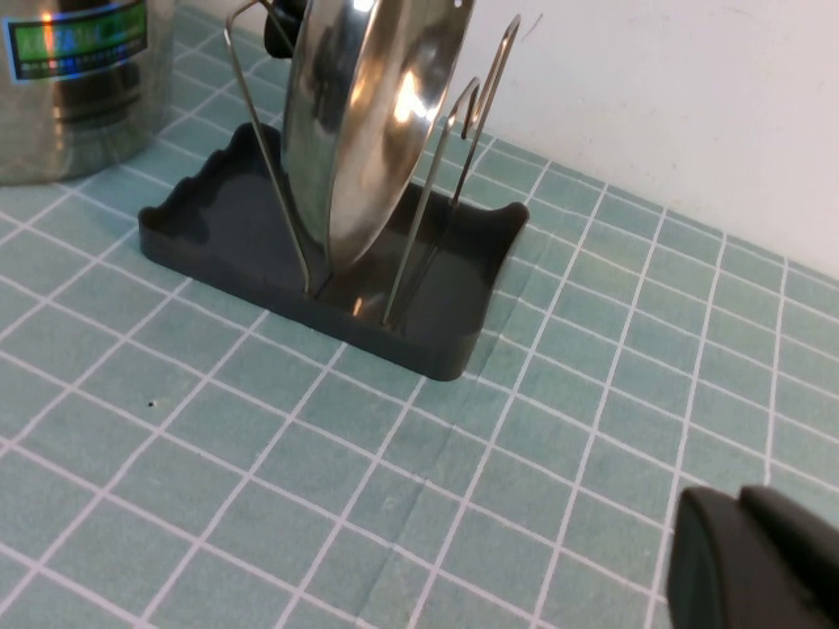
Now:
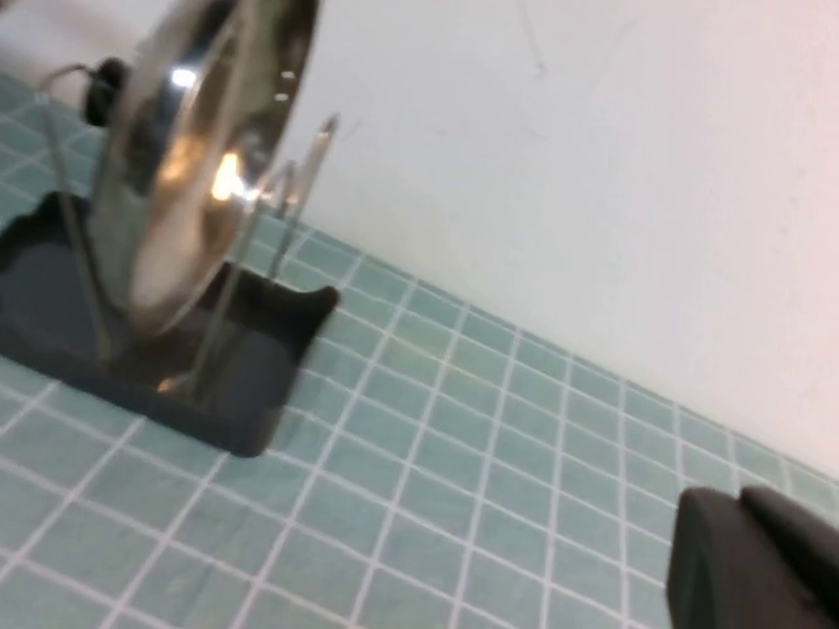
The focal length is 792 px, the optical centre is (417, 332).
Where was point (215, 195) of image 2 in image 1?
[397, 117]
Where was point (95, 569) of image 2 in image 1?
[314, 489]
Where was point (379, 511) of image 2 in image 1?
[579, 435]
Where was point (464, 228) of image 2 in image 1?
[662, 127]
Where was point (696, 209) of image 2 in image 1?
out of view
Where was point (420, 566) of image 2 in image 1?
[625, 492]
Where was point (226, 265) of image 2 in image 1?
[412, 186]
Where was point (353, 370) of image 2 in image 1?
[545, 289]
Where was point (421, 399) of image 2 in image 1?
[618, 317]
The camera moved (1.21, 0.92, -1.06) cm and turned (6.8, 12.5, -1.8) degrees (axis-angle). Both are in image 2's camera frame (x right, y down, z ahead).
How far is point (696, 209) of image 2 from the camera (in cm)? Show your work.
Match in image 1: out of view, so can't triangulate
Estimated depth: about 59.2 cm
